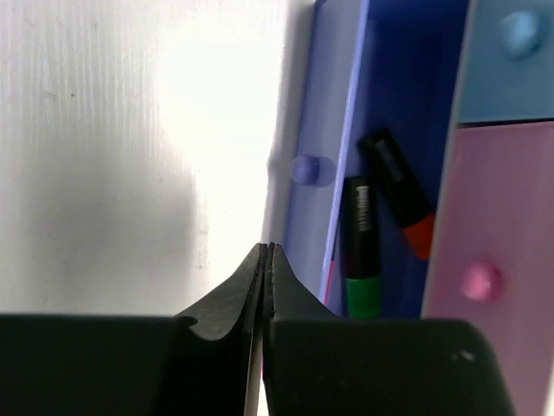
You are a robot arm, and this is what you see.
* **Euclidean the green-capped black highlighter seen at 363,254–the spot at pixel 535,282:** 13 cm
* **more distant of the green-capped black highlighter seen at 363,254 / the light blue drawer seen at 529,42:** the green-capped black highlighter
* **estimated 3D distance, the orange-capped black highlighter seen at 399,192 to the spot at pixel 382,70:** 9 cm
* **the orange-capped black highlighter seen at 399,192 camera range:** 27 cm
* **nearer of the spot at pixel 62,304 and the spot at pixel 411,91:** the spot at pixel 62,304
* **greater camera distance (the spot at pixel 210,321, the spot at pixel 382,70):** the spot at pixel 382,70
